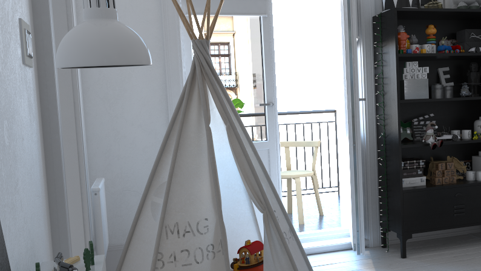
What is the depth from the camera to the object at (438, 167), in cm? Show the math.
Edge pixels: (428, 167), (467, 167)
Physical span parallel to the image plane: about 28.5 cm
Apparent span = 467 - 428 = 39 px
Focal length: about 540 px
Depth = focal length * physical span / apparent span = 540 * 28.5 / 39 = 394.6 cm
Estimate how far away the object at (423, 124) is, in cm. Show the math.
Edge pixels: (411, 134), (437, 126)
Physical span parallel to the image plane: about 19.7 cm
Apparent span = sqrt((437 - 411)^2 + (134 - 126)^2) = 27 px
Depth = focal length * physical span / apparent span = 540 * 19.7 / 27 = 394.0 cm
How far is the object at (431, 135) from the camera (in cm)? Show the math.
Edge pixels: (432, 121), (432, 149)
Physical span parallel to the image plane: about 19.1 cm
Apparent span = 149 - 121 = 28 px
Depth = focal length * physical span / apparent span = 540 * 19.1 / 28 = 368.4 cm
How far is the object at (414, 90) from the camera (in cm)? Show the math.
Edge pixels: (404, 89), (428, 89)
Physical span parallel to the image plane: about 17.0 cm
Apparent span = 428 - 404 = 24 px
Depth = focal length * physical span / apparent span = 540 * 17.0 / 24 = 382.5 cm
